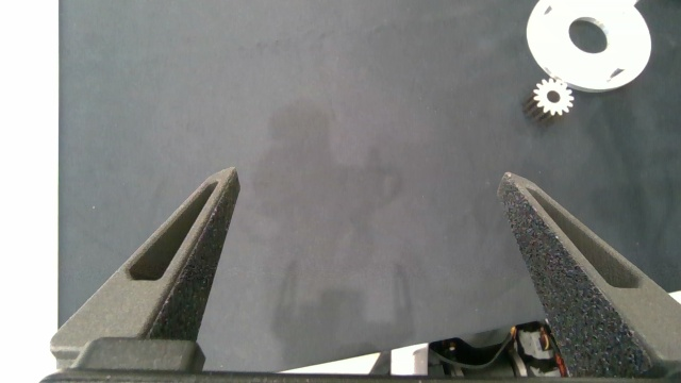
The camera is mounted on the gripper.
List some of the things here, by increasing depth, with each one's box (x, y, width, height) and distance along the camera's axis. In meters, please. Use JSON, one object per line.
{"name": "small metal gear", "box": [524, 79, 50, 43], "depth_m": 0.368}
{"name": "white ring disc", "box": [527, 0, 124, 91], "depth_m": 0.398}

